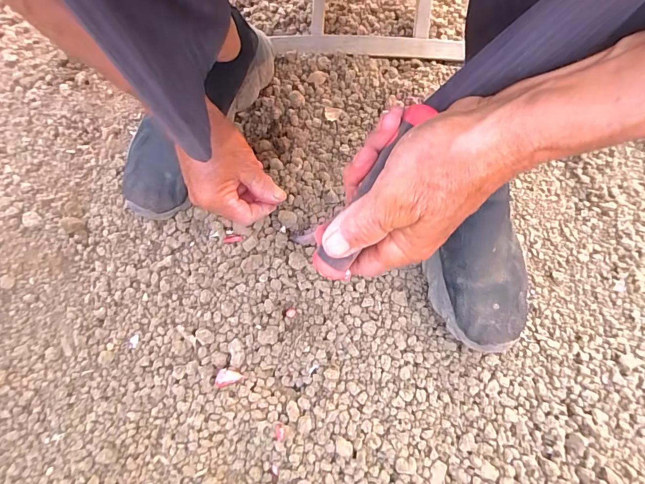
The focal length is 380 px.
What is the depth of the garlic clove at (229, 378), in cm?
40.0
